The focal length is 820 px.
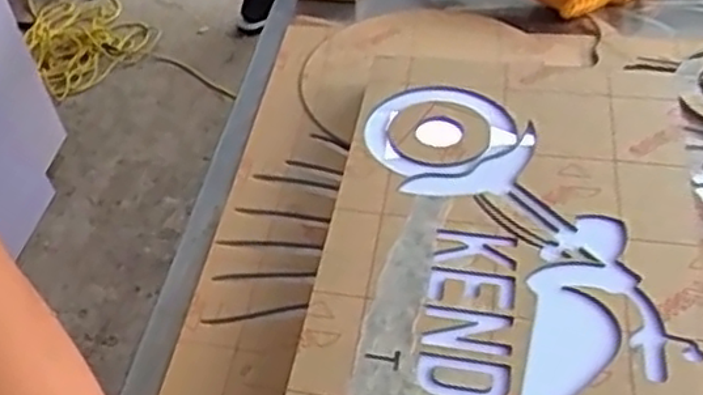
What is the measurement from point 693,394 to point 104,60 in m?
2.030

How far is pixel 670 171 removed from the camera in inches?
31.04

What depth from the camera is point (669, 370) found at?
2.076ft

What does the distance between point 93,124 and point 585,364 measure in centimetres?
179.6

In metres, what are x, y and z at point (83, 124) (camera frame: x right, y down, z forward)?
(-0.734, -0.200, 2.179)

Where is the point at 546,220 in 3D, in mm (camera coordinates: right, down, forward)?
(168, 21, 746)

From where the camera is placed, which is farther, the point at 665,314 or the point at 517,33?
the point at 517,33

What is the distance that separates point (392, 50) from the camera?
0.973m

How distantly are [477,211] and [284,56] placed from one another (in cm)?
35.6

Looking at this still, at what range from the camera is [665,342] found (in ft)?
2.137

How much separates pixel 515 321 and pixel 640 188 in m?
0.192

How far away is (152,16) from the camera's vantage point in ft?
8.277

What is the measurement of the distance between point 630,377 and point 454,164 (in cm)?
26.1

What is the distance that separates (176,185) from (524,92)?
1.221m

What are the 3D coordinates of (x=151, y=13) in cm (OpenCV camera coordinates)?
(-62.6, -57.3, 252.7)

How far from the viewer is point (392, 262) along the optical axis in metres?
0.702

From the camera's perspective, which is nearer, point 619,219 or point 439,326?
point 439,326

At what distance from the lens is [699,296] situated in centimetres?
68.4

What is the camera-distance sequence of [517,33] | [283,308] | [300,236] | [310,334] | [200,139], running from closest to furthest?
1. [310,334]
2. [283,308]
3. [300,236]
4. [517,33]
5. [200,139]

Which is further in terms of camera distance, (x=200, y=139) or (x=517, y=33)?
(x=200, y=139)

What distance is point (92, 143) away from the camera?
6.717 feet

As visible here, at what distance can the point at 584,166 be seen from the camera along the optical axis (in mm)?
791

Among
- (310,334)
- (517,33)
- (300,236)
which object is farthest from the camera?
(517,33)
